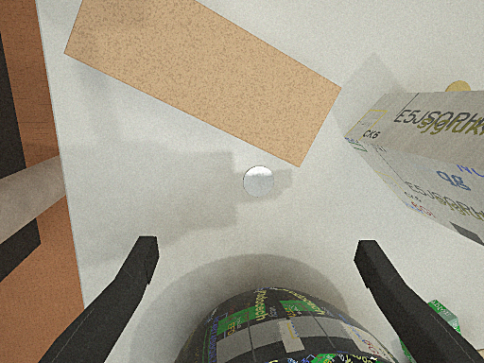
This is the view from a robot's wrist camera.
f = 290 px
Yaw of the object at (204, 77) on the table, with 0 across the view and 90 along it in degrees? 27 deg
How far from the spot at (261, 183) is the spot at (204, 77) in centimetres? 9.8 cm
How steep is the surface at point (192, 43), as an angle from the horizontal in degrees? 0 deg
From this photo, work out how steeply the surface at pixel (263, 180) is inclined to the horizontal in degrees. 0 deg
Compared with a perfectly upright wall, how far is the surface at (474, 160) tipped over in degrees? 0 deg
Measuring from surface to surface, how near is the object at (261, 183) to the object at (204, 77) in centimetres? 1.3 cm
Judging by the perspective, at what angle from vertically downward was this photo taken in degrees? 18 deg
